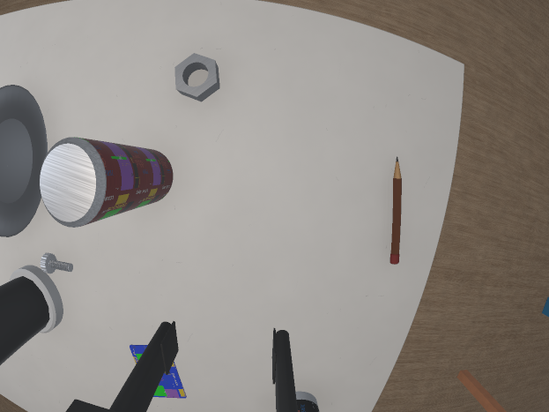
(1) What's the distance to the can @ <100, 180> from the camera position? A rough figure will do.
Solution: around 0.14 meters
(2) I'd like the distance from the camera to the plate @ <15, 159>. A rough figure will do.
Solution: around 0.25 meters
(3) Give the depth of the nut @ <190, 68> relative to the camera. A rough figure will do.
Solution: around 0.25 meters
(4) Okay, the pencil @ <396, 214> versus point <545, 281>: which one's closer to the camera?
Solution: the pencil @ <396, 214>
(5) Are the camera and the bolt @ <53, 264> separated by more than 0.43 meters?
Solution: nope
